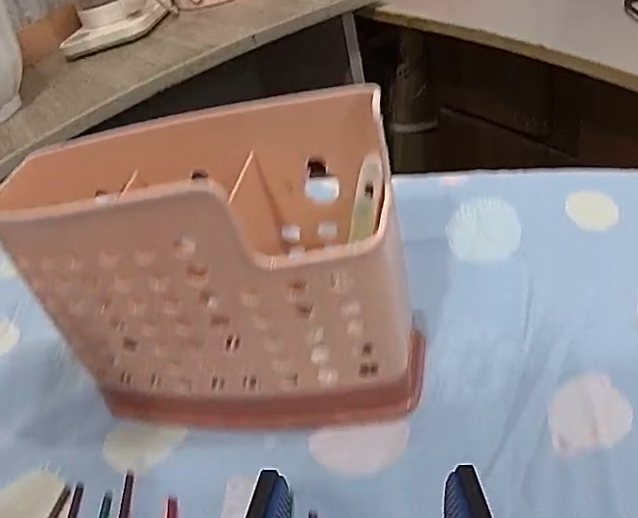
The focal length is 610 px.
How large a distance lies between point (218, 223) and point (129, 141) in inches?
3.67

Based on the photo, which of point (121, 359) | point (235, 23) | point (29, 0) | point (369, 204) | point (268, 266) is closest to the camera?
point (268, 266)

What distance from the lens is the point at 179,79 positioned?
0.642 meters

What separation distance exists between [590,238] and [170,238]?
0.242 meters

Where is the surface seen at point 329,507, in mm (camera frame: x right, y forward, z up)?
(4, 258, -111)

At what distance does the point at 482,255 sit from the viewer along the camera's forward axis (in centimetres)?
35.1

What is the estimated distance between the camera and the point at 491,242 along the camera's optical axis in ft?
1.164

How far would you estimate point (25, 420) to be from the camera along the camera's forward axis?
13.60 inches

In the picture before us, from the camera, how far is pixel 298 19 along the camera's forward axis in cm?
69.1

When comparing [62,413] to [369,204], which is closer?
[369,204]

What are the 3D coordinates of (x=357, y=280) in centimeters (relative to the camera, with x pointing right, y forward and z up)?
(1.5, 23.9, -0.8)

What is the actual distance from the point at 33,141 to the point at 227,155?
0.390m

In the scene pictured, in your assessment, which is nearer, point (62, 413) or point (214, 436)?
point (214, 436)

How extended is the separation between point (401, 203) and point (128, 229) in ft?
0.674

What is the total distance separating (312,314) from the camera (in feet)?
0.833

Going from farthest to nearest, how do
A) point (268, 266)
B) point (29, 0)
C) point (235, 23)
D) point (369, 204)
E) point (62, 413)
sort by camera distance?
point (29, 0) → point (235, 23) → point (62, 413) → point (369, 204) → point (268, 266)

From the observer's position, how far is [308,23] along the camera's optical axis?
701 millimetres

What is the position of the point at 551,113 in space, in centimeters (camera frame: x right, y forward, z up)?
(29.8, 74.4, 19.8)

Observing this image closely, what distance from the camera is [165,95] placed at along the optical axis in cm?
72.3

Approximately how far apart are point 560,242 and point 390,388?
143 mm

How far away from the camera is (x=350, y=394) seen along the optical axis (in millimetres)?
286

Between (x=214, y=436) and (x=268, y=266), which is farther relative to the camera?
(x=214, y=436)

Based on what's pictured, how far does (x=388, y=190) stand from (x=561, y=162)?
0.616 metres
